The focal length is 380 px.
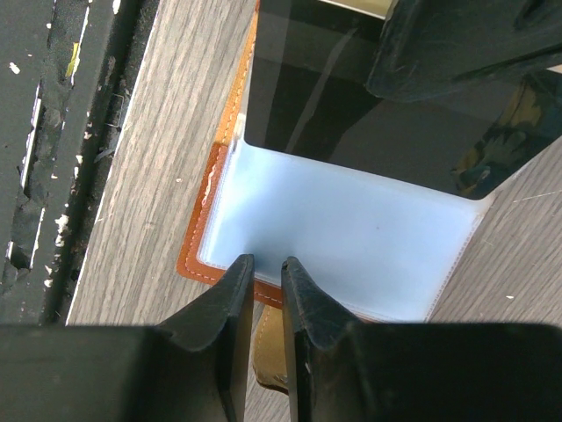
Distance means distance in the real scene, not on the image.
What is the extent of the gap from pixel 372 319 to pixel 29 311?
0.484 ft

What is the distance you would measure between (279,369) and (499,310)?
99 millimetres

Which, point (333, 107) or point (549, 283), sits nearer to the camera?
point (333, 107)

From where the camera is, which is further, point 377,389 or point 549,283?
point 549,283

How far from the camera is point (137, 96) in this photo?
0.130 m

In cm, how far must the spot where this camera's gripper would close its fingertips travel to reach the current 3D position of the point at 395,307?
5.6

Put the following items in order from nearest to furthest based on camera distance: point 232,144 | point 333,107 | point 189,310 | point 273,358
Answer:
1. point 189,310
2. point 333,107
3. point 232,144
4. point 273,358

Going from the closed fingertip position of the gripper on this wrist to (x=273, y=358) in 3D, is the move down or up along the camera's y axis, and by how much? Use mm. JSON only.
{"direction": "down", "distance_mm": 43}

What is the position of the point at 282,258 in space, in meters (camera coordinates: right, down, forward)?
(0.000, 0.019, 0.148)

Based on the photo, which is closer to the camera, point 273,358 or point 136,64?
point 136,64

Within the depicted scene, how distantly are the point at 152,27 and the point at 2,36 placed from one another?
4.9cm

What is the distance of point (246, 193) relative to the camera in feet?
0.452

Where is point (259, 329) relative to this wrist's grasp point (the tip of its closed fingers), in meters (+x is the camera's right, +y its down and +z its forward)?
(-0.003, 0.031, 0.013)

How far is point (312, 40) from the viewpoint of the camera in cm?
9.4

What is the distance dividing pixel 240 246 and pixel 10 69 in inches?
3.91

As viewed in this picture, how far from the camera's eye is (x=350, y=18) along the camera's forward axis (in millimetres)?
87

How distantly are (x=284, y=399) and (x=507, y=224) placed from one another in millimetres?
128

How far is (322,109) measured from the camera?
0.112 metres

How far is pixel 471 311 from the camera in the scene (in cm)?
16.7

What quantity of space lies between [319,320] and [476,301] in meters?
0.115

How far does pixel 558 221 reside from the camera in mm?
151

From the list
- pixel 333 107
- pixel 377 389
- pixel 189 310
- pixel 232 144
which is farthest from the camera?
pixel 232 144

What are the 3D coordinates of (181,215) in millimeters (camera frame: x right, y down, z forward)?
(-39, 2, 147)

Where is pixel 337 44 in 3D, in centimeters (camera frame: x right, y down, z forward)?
(1.4, -4.1, 9.3)

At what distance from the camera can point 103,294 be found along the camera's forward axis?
0.160m

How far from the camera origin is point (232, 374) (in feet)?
0.240

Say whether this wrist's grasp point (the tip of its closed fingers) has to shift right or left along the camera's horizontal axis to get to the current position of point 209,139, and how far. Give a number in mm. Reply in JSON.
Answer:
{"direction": "left", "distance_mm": 19}
